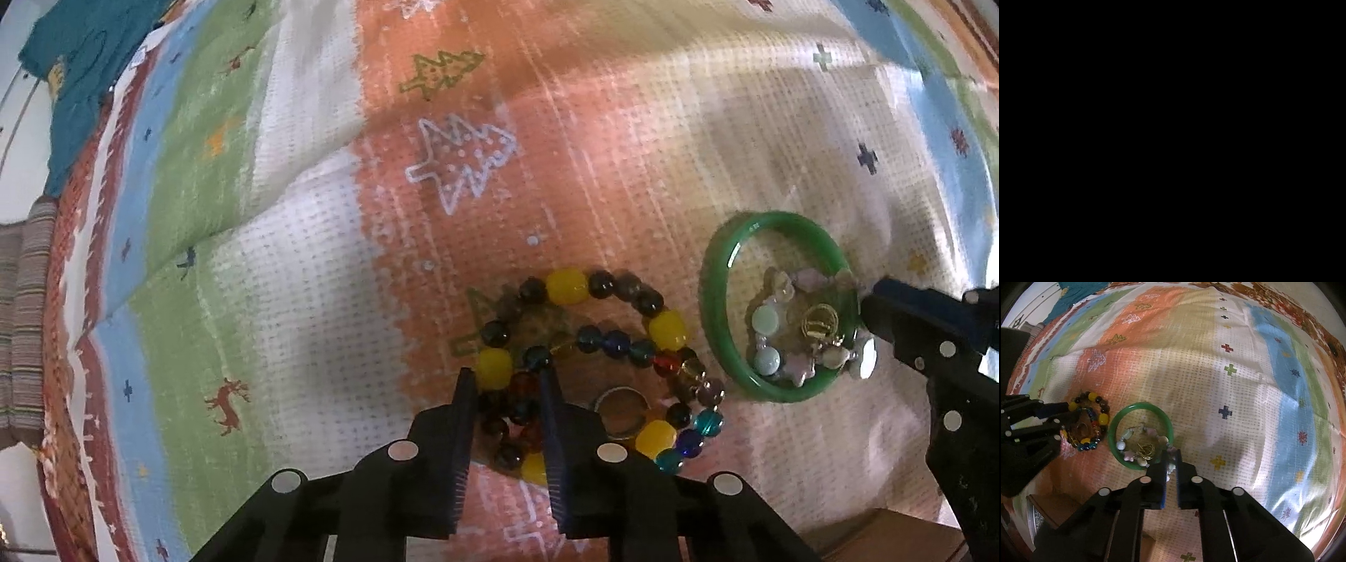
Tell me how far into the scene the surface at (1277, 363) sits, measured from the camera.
0.165 metres
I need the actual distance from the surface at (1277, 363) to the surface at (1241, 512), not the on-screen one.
0.244 metres
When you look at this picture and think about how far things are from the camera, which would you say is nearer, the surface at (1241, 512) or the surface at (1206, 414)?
the surface at (1241, 512)
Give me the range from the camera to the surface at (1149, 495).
0.071 metres
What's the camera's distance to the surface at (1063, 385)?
0.160 metres
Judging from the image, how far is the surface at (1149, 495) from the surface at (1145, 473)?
0.063 metres
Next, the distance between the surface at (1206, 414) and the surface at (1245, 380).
0.072 metres
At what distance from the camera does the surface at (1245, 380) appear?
0.145 metres
